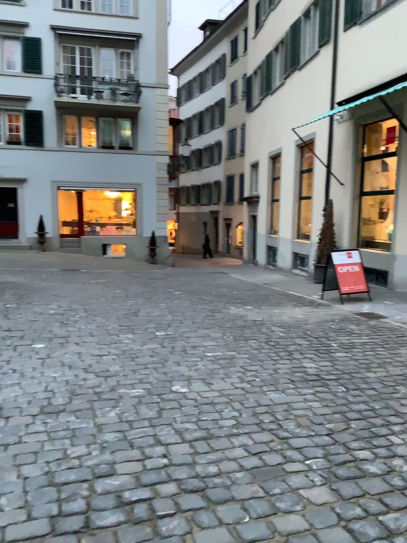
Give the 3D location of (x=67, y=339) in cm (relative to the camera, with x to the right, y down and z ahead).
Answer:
(-141, 77, 471)

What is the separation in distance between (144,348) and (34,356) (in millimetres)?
1054

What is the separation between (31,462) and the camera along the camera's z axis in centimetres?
233

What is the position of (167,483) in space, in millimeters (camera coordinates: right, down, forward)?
(-172, 1063, 2199)

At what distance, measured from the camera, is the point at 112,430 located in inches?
108

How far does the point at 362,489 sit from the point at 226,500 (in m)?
0.69

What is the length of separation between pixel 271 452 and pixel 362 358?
226cm

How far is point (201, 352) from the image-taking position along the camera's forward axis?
4.53 metres

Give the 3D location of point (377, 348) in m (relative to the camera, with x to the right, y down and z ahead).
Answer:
(1.88, 0.89, 4.86)

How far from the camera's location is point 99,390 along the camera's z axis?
11.1 feet

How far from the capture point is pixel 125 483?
85.9 inches

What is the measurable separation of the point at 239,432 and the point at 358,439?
2.39 feet

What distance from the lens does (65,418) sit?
2881 millimetres

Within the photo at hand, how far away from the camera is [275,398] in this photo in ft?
11.1

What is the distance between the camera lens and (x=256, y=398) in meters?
3.37

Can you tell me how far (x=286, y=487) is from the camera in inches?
87.3
